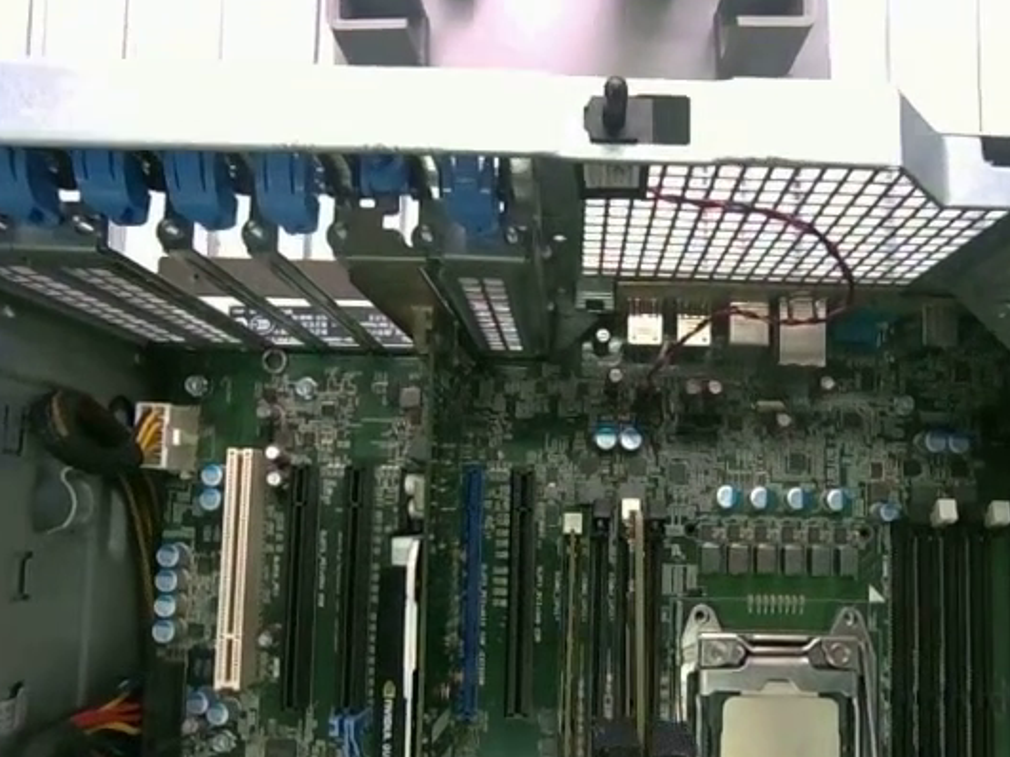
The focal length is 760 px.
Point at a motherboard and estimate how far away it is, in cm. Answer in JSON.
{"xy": [457, 579], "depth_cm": 25.2}
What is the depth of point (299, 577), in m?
0.275
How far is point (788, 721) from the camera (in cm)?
27.3
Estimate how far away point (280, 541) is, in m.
0.280
